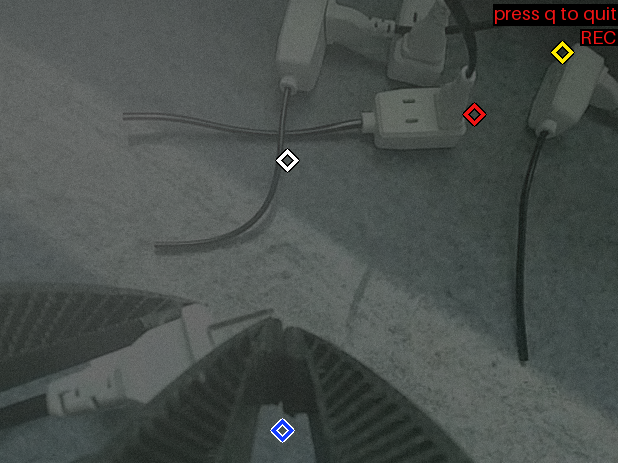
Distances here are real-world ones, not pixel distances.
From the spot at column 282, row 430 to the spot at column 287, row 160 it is 13 cm.
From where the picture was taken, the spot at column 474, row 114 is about 28 cm away.
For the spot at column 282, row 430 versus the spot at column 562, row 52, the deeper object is the spot at column 562, row 52.
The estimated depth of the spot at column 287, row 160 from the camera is 27 cm.
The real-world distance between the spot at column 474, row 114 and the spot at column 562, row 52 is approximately 6 cm.
